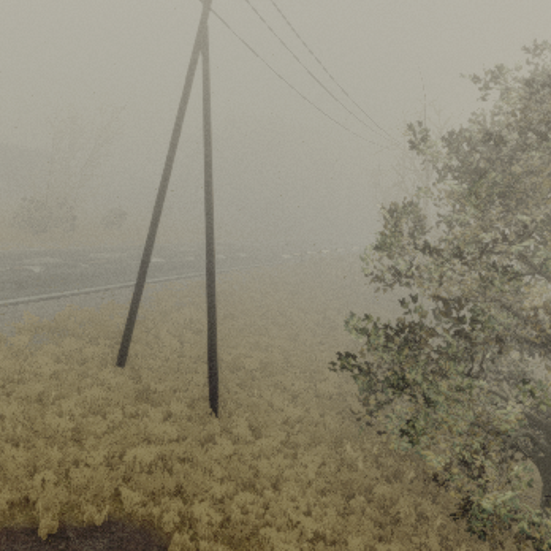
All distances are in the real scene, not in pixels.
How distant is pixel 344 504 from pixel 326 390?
5.16 meters

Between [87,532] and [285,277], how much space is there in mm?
27371

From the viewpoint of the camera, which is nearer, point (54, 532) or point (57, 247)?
point (54, 532)

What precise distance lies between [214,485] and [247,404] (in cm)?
438

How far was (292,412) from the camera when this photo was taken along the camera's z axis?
1527cm

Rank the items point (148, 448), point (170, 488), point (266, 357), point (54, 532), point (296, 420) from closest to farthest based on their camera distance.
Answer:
1. point (54, 532)
2. point (170, 488)
3. point (148, 448)
4. point (296, 420)
5. point (266, 357)

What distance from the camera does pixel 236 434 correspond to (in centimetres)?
1356

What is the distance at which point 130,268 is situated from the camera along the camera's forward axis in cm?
2831

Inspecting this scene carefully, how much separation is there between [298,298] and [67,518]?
22.4 meters

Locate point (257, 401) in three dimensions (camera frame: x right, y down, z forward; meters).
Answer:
(-0.68, 3.65, 15.76)

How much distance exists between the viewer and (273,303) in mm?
28839

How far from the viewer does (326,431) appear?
1520cm

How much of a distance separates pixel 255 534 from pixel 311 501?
1562 millimetres

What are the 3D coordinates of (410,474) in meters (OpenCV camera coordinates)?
(3.07, 4.66, 13.72)

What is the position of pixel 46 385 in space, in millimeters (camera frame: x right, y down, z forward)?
(-6094, 2921, 13068)

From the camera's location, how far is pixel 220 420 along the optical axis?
1372 cm

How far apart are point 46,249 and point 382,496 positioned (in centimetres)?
2360

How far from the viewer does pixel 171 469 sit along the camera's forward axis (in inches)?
464

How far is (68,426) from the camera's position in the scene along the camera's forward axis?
11428 mm

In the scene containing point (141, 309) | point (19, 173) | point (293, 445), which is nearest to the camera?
point (293, 445)

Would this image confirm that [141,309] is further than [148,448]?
Yes

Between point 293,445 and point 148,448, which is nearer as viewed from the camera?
point 148,448
